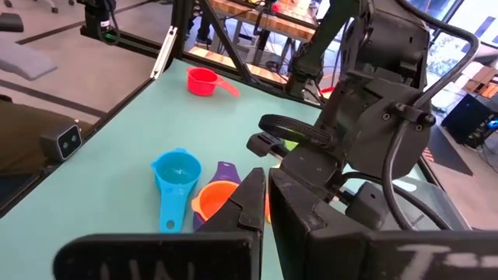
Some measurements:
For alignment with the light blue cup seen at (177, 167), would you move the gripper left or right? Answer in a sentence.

Relative to my fingers, the light blue cup seen at (177, 167) is on my left.

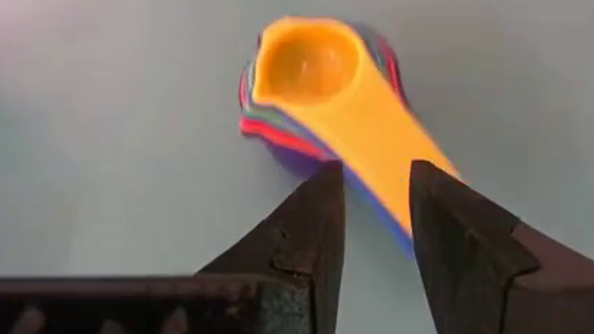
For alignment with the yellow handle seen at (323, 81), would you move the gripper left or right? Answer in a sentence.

Relative to my fingers, the yellow handle seen at (323, 81) is on my left.

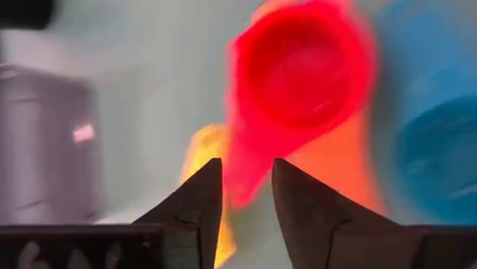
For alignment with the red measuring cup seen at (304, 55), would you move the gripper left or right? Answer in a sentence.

Relative to my fingers, the red measuring cup seen at (304, 55) is on my right.

